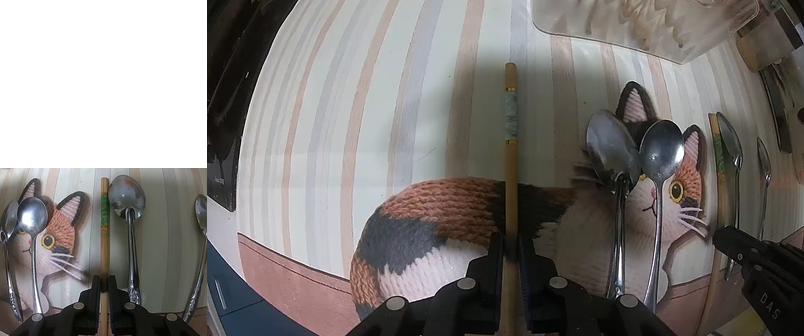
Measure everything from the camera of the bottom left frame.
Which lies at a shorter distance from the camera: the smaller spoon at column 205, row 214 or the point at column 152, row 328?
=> the point at column 152, row 328
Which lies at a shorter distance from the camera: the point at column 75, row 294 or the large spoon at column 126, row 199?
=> the large spoon at column 126, row 199
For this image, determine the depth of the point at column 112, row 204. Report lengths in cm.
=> 12.9 cm
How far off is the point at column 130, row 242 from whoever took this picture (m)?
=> 0.126 m
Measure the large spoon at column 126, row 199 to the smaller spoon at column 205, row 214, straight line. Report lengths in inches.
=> 3.9 in
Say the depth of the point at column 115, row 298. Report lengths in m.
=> 0.088 m
